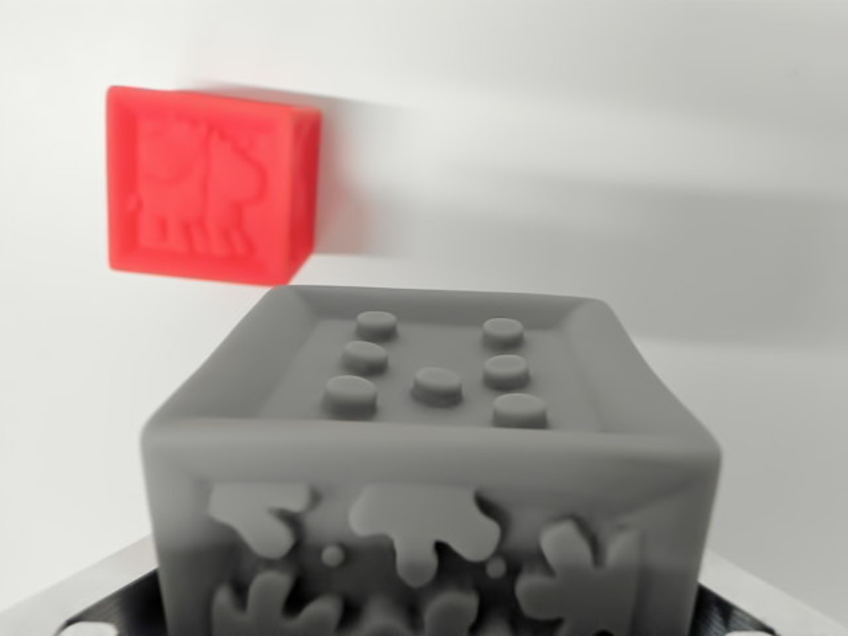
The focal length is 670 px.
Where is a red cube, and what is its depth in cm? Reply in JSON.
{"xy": [213, 172], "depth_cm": 20.2}
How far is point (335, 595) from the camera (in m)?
0.08
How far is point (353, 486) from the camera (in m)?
0.07
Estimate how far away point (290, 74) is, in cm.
24.1
